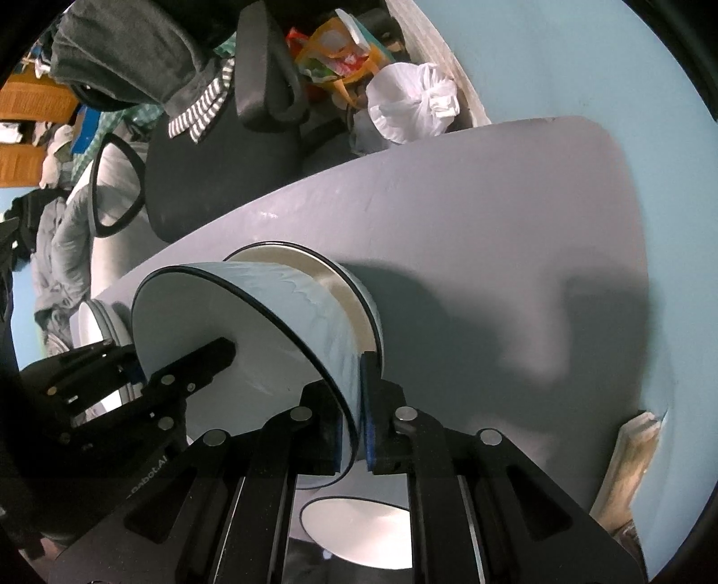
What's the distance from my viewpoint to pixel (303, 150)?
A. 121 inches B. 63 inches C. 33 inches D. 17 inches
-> D
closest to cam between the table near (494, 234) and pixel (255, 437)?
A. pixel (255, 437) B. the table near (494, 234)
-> A
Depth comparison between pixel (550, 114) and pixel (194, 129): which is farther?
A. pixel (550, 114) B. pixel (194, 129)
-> B
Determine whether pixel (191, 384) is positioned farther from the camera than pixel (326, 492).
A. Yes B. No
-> B
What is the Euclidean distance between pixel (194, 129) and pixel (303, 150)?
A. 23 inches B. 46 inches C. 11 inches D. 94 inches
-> C
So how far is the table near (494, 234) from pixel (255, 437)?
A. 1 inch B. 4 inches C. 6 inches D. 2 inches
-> C
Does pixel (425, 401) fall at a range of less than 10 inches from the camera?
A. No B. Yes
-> B
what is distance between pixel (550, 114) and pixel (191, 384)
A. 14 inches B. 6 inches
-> A
